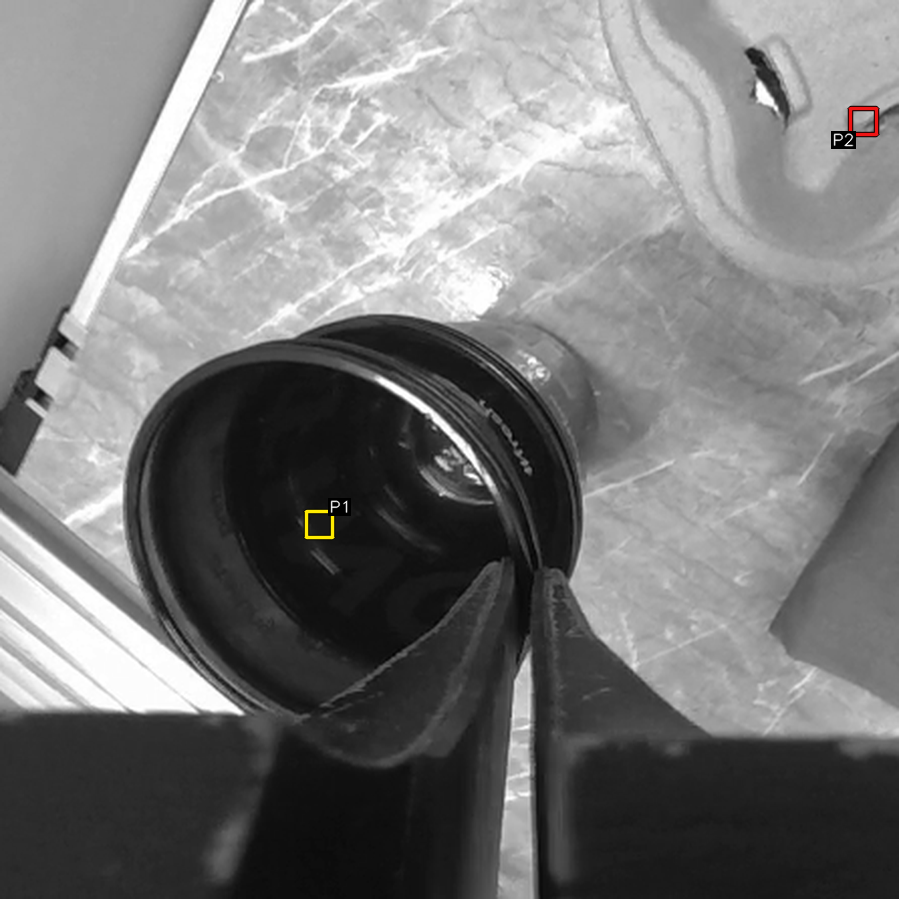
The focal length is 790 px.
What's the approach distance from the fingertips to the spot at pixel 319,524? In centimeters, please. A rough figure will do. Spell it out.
three centimetres

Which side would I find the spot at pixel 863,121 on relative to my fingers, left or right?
right

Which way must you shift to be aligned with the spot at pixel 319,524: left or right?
left

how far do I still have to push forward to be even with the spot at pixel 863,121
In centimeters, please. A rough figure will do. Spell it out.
twelve centimetres

